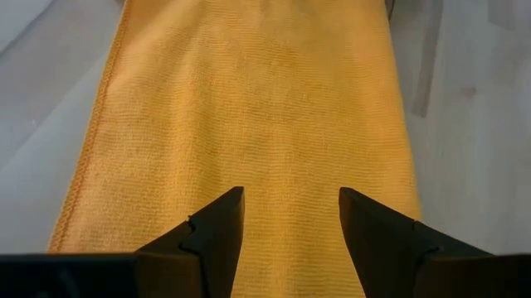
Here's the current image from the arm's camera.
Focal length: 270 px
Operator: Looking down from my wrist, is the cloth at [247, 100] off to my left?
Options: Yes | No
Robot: Yes
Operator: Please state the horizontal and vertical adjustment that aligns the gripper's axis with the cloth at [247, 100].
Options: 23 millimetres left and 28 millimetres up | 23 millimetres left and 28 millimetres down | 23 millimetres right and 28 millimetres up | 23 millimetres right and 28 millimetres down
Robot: 23 millimetres left and 28 millimetres up
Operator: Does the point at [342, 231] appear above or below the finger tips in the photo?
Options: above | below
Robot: below
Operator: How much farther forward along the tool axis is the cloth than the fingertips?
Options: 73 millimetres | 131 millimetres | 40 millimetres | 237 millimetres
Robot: 73 millimetres
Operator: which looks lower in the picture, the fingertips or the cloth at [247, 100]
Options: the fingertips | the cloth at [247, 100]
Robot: the fingertips
